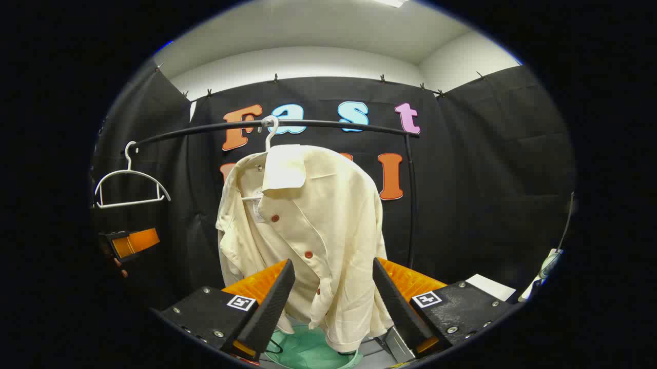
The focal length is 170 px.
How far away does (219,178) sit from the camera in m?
0.873

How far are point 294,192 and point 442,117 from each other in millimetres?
1377

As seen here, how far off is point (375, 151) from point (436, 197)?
1.787 ft

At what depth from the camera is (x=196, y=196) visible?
31.26 inches

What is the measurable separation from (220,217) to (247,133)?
777mm

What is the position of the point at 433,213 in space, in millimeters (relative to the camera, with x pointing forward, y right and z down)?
(938, 700, 192)

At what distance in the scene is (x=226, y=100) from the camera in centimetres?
83.8

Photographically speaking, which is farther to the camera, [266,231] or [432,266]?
[432,266]

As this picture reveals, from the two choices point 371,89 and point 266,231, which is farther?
point 371,89

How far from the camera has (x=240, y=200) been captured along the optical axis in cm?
36.1

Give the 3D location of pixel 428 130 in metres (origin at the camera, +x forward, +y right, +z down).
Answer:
(0.967, 0.715, -0.474)

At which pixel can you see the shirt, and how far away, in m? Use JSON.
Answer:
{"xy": [308, 230], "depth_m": 0.285}

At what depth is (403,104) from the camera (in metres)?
0.970

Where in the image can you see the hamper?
(308,351)

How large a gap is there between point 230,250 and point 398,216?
891mm

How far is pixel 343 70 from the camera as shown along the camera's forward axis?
1.039 metres

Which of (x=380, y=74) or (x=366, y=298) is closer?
(x=366, y=298)

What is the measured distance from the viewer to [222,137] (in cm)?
86.7

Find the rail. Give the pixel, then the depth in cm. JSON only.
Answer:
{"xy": [333, 124], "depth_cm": 37.9}

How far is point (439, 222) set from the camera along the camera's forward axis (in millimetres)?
937
